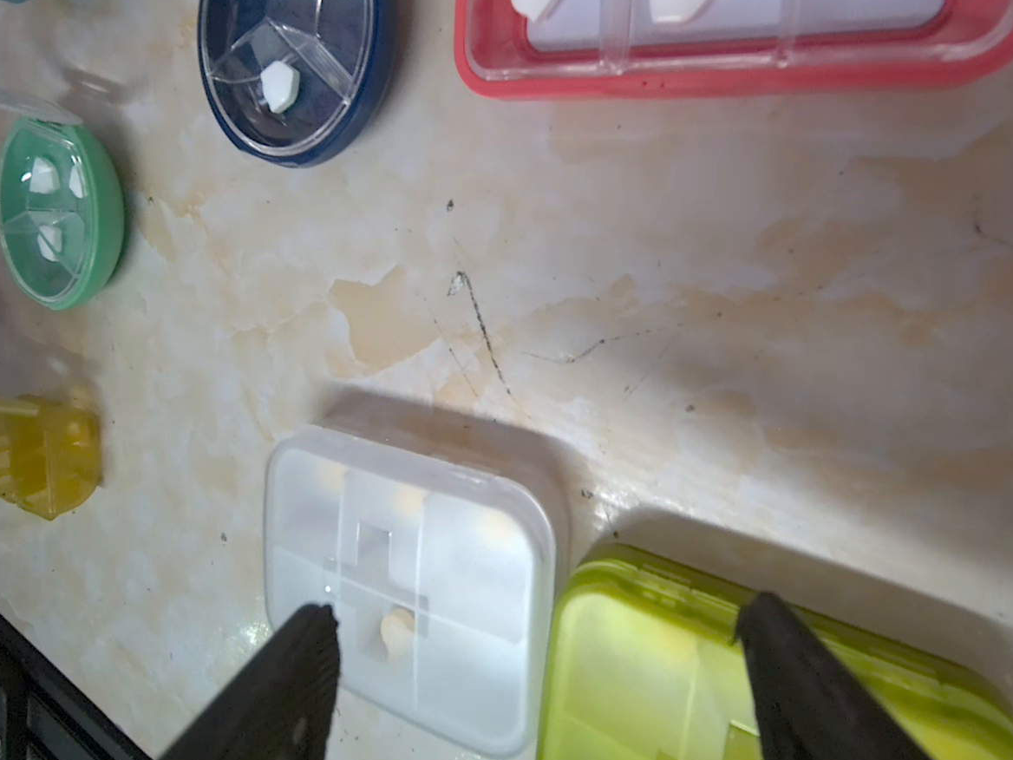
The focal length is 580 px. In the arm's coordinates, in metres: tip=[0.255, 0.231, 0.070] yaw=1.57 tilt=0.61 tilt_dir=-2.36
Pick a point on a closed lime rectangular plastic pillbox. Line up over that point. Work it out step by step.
Closed lime rectangular plastic pillbox: at (647, 687)
Where the gripper would land: (654, 507)
Offset right in the image ≈ 0.004 m
Offset up in the image ≈ -0.032 m
Image right, in the arm's axes = (cos(yaw), sin(yaw)) = (cos(1.57), sin(1.57)) = (0.001, 1.000)
Image up, in the arm's axes = (-sin(yaw), cos(yaw)) = (-1.000, 0.001)
Move = offset right × image right + offset up × image up = 0.004 × (0.001, 1.000) + (-0.032) × (-1.000, 0.001) = (0.032, 0.004) m
Goal = tip + move = (0.255, 0.231) + (0.032, 0.004) = (0.287, 0.235) m
Length of the move = √(0.032² + 0.004²) = 0.032 m
Already lined up (within 0.02 m)? 0.032 ≥ 0.02, so no
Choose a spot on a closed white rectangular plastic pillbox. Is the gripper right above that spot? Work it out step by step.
Closed white rectangular plastic pillbox: at (412, 585)
Where the gripper would land: (654, 507)
Offset right in the image ≈ -0.062 m
Offset up in the image ≈ -0.024 m
Image right, in the arm's axes = (cos(yaw), sin(yaw)) = (cos(1.57), sin(1.57)) = (0.001, 1.000)
Image up, in the arm's axes = (-sin(yaw), cos(yaw)) = (-1.000, 0.001)
Move = offset right × image right + offset up × image up = -0.062 × (0.001, 1.000) + (-0.024) × (-1.000, 0.001) = (0.024, -0.062) m
Goal = tip + move = (0.255, 0.231) + (0.024, -0.062) = (0.279, 0.169) m
Length of the move = √(0.024² + (-0.062)²) = 0.066 m
Lined up (within 0.02 m)? 0.066 ≥ 0.02, so no
